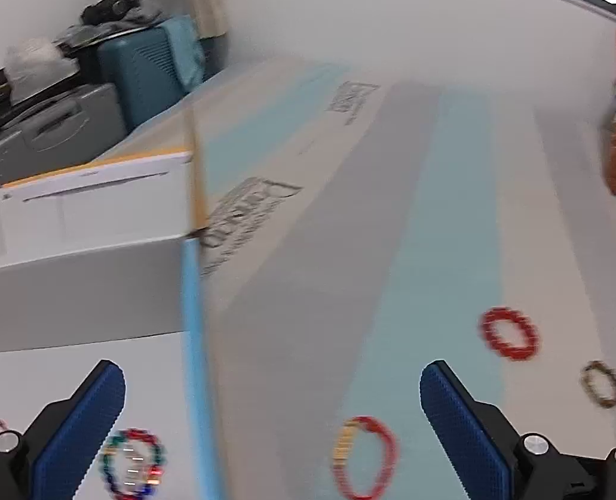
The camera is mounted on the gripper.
Input: So which is further, point [259, 358] or point [479, 453]?
Output: Point [259, 358] is farther.
Input: So which is further, point [402, 265] or point [336, 6]?
Output: Point [336, 6] is farther.
Input: What's the depth to point [513, 192]?
Output: 0.620 metres from the camera.
Input: Depth estimate for point [561, 218], please.
Output: About 0.564 metres.
Input: what depth is point [15, 156] at
Output: Somewhere near 0.608 metres.
Input: Based on this photo, what's the distance between point [336, 6] and point [402, 265]?
Output: That's roughly 0.975 metres.
